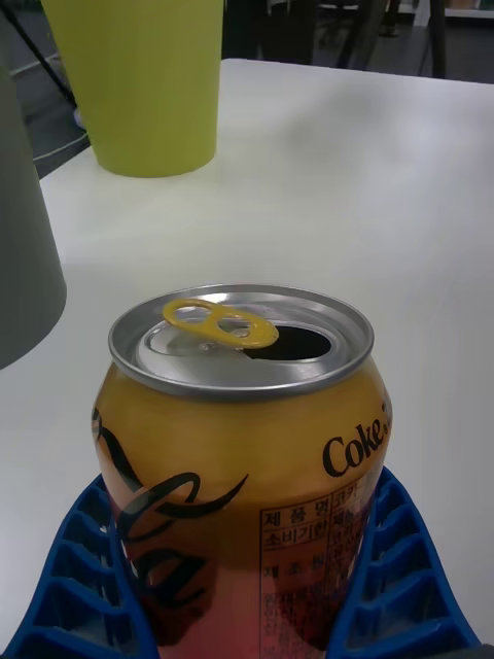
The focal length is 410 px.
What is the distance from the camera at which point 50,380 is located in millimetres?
278

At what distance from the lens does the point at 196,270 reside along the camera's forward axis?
36.6cm

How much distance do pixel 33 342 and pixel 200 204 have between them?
23.8cm

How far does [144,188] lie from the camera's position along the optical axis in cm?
47.3

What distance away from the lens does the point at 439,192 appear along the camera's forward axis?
1.570 ft

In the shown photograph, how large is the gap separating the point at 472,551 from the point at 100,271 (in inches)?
13.30

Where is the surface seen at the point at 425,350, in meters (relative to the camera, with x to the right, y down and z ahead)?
(0.136, 0.014, 0.303)

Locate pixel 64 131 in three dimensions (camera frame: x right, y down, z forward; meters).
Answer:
(-1.101, -1.219, 2.438)

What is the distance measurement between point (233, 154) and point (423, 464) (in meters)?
0.455

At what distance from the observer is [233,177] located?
496 millimetres

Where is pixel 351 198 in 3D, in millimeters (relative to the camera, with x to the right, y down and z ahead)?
(122, -154, 465)

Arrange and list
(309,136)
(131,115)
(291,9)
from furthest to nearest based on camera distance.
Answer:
(291,9) → (309,136) → (131,115)

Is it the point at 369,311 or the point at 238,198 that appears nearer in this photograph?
the point at 369,311

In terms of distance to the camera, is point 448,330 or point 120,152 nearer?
point 448,330

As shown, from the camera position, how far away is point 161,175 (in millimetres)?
493

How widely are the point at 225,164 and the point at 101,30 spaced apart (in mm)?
195

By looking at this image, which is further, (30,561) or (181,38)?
(181,38)

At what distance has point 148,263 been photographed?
1.223ft

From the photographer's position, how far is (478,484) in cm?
23.1

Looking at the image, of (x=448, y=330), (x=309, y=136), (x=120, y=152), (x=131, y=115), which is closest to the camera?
(x=448, y=330)

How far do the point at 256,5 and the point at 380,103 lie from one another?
3.624 feet

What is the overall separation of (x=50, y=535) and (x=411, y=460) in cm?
20.5

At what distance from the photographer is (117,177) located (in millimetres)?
494
